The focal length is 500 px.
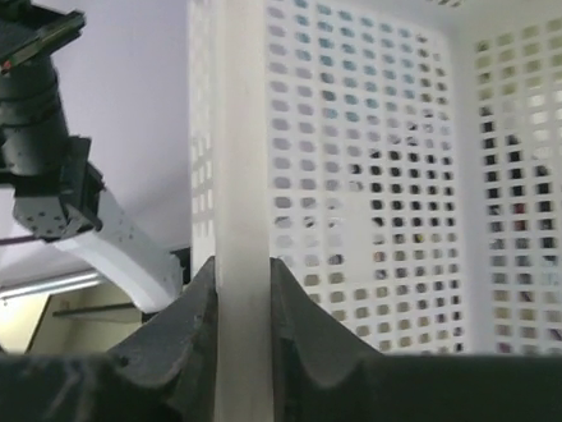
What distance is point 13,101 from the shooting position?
34.3cm

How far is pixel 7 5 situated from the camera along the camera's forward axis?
31.7 cm

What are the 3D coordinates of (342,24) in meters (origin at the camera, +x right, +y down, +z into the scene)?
(0.032, -0.096, 0.258)

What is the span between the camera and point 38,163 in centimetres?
38.5

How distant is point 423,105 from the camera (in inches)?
10.93

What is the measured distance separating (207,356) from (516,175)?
24.8 cm

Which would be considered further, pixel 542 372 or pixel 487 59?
pixel 487 59

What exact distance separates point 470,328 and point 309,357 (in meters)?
0.249

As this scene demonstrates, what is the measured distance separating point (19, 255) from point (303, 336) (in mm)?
917

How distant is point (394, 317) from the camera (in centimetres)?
26.2

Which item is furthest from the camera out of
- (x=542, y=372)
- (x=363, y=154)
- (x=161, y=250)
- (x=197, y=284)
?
(x=161, y=250)

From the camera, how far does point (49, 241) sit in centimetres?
44.8

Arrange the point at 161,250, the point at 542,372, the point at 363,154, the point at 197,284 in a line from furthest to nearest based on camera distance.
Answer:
the point at 161,250 > the point at 363,154 > the point at 197,284 > the point at 542,372

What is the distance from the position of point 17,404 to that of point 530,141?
0.288 meters

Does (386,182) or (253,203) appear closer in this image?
(253,203)

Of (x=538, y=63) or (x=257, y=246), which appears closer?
(x=257, y=246)

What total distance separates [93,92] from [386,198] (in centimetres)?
56.7

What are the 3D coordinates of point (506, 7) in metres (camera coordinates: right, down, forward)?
(0.119, -0.108, 0.267)

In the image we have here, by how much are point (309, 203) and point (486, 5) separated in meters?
0.148

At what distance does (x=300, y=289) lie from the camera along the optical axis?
0.108 metres

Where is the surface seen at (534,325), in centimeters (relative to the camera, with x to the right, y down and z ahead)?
(13.5, 6.1, 27.3)

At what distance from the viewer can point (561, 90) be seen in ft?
0.852

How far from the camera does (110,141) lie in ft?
2.415
